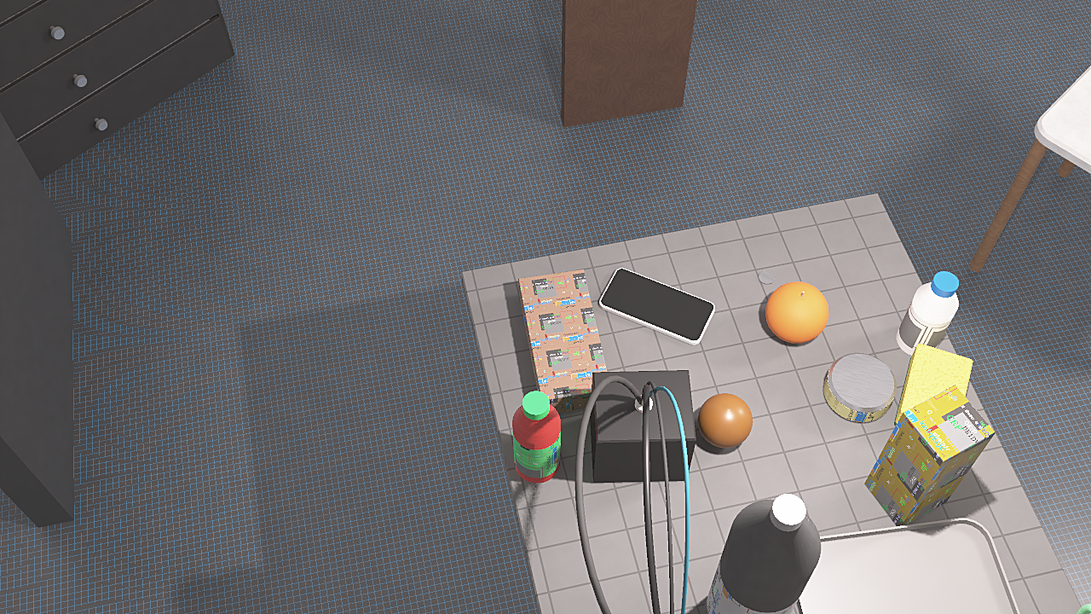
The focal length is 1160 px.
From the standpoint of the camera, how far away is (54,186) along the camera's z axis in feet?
8.994

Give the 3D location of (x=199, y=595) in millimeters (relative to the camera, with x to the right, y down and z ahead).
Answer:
(-658, 548, 2195)

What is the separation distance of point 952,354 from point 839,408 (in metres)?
0.163

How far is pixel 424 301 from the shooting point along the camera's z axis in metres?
2.559

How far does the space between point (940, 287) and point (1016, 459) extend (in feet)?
3.660

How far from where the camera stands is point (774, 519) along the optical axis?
3.447 ft

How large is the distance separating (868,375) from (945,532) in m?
0.208

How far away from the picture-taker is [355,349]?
2.492m

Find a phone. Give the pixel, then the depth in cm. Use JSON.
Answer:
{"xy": [657, 306], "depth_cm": 153.0}

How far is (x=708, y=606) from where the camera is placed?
126.3 cm

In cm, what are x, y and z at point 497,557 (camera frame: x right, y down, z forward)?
(-9.3, 48.4, 223.4)

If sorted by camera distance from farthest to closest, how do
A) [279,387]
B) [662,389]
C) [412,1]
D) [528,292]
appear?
[412,1] > [279,387] > [528,292] > [662,389]

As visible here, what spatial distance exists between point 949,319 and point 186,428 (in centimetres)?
158.9

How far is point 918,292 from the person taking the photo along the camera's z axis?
1432 millimetres

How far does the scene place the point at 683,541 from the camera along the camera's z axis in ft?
4.461

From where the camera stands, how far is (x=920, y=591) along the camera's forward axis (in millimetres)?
1323

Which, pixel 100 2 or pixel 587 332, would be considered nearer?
pixel 587 332

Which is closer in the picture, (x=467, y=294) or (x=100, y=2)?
(x=467, y=294)

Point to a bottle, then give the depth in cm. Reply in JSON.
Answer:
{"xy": [929, 313], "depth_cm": 141.8}
